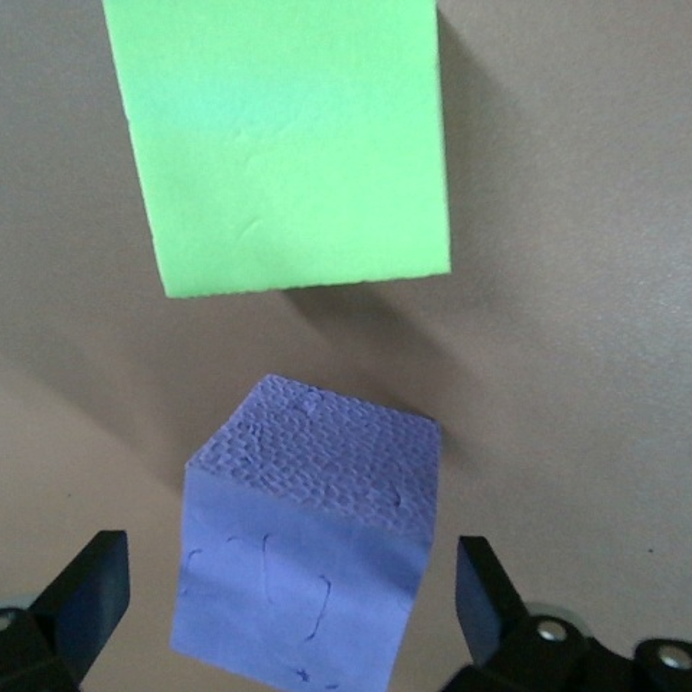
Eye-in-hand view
Q: fingertip offset to the purple block @ (312, 555) in gripper frame, in inches? -> Right by 0.3 inches, up by 0.7 inches and back by 1.2 inches.
